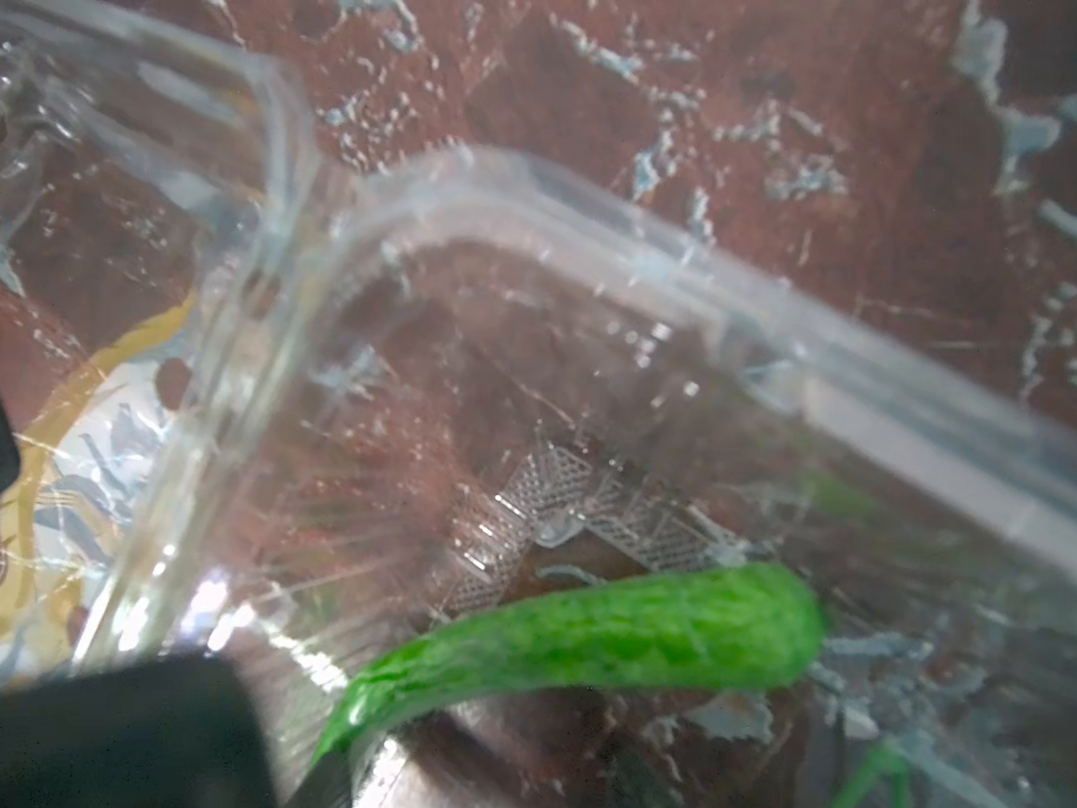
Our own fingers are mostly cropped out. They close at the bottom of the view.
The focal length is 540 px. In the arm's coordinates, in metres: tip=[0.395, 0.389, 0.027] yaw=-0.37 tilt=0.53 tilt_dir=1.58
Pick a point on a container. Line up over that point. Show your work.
Container: pixel (380, 404)
Where the gripper would land: (489, 752)
Error right in the picture ≈ -0.022 m
Error up in the picture ≈ 0.063 m
Picture right, in the arm's axes = (cos(yaw), sin(yaw)) = (cos(-0.37), sin(-0.37)) = (0.932, -0.362)
Picture up, in the arm's axes = (-sin(yaw), cos(yaw)) = (0.362, 0.932)
Move = error right × picture right + error up × picture up = -0.022 × (0.932, -0.362) + 0.063 × (0.362, 0.932) = (0.002, 0.067) m
New position = tip + move = (0.395, 0.389) + (0.002, 0.067) = (0.397, 0.456) m
Distance to move = √(0.002² + 0.067²) = 0.067 m
Lined up to begin with (within 0.02 m)? 0.067 ≥ 0.02, so no
